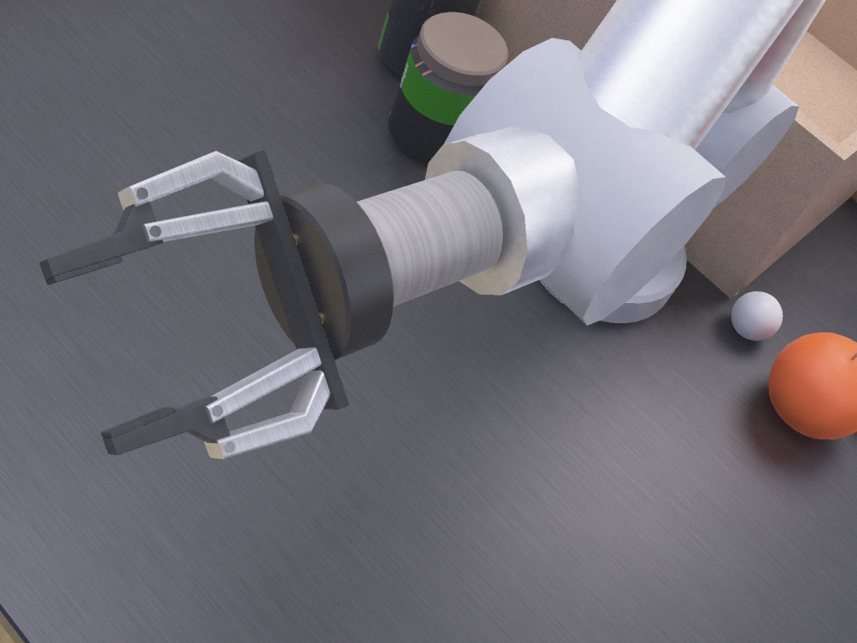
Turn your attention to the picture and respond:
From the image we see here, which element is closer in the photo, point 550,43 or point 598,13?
point 550,43

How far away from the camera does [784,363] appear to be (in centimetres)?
80.8

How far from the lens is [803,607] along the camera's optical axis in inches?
29.42

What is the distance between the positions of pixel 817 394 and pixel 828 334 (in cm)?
5.5

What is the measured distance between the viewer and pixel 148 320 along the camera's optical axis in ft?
2.439

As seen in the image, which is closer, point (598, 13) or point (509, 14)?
point (598, 13)

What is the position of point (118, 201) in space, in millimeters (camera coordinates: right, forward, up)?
(-229, 795, 89)

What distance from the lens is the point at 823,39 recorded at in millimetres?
1153

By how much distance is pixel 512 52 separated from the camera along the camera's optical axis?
0.943 meters

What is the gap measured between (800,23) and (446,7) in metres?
0.330

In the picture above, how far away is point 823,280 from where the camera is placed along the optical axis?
0.946 metres

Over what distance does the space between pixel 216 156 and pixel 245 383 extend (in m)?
0.091

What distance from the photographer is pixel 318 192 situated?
44.1cm

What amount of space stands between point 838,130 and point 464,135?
688mm

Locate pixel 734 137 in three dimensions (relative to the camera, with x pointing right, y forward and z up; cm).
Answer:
(19.8, 69.6, 11.9)

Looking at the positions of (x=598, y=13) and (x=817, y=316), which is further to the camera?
(x=817, y=316)

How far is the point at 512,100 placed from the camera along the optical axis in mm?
504

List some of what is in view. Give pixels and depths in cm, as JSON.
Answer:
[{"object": "jar", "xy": [443, 79], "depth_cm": 83.0}]
